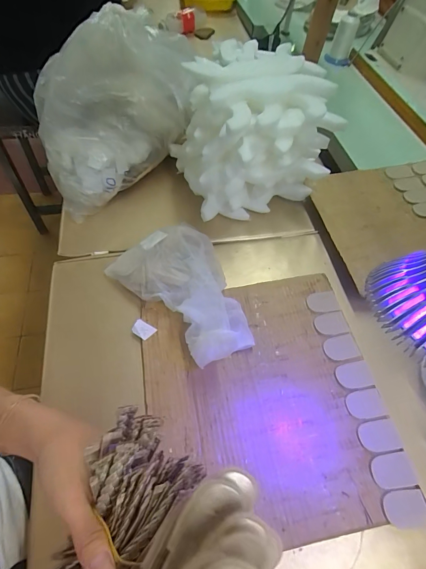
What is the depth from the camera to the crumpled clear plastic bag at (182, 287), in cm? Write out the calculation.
Edges: (142, 240), (250, 347)
Actual size parallel to the image plane: about 20.9 cm
Size in the image = sqrt((250 - 142)^2 + (347 - 240)^2) = 152 px
Focal length: about 320 px
Depth = focal length * actual size / size in the image = 320 * 20.9 / 152 = 44.0 cm
